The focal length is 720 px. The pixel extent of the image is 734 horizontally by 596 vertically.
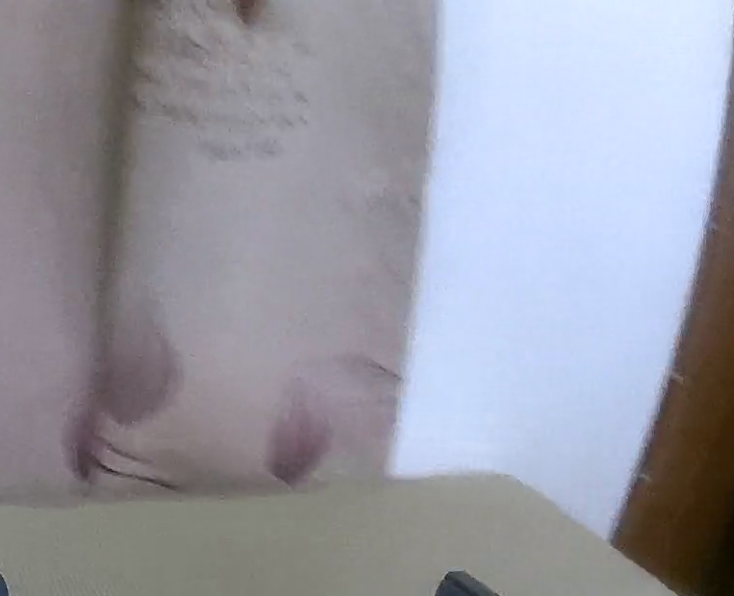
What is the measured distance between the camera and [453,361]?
0.601 metres

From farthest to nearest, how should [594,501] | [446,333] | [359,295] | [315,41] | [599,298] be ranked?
1. [594,501]
2. [599,298]
3. [446,333]
4. [359,295]
5. [315,41]

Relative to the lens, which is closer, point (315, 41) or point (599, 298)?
point (315, 41)

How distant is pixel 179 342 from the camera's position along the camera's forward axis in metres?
0.422

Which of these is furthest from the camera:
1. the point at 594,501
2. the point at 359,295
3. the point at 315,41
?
the point at 594,501

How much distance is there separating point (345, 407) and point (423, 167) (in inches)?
7.27

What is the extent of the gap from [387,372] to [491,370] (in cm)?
12.5

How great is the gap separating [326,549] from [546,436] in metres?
0.323

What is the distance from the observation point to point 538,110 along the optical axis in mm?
574

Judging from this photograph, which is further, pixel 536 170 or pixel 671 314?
pixel 671 314

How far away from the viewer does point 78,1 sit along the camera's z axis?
1.170 ft

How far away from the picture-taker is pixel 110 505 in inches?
17.58

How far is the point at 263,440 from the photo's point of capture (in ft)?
1.617

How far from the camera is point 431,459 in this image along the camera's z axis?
0.621m

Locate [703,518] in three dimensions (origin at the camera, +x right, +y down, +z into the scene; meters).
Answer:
(0.521, 0.304, 0.964)

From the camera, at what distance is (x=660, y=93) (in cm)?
65.6

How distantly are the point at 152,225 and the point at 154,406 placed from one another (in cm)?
11.9

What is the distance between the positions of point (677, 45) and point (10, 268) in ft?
2.104

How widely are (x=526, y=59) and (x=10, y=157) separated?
396mm

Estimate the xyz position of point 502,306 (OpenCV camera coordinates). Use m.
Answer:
(0.117, 0.005, 0.613)

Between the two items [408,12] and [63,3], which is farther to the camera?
[408,12]

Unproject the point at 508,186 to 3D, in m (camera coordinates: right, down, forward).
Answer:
(0.117, -0.092, 0.578)

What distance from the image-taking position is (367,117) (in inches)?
18.22
